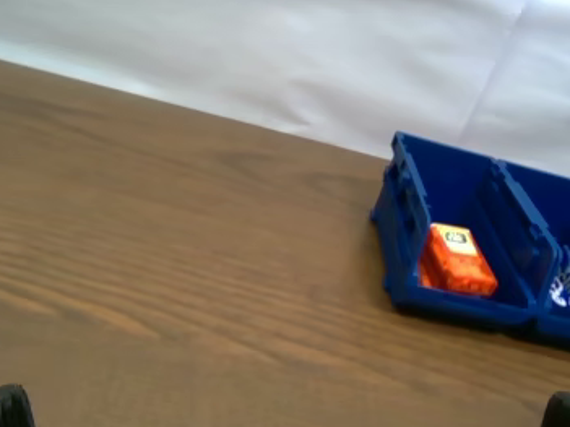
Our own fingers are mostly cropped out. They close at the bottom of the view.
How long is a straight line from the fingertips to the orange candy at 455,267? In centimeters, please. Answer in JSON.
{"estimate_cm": 31.6}

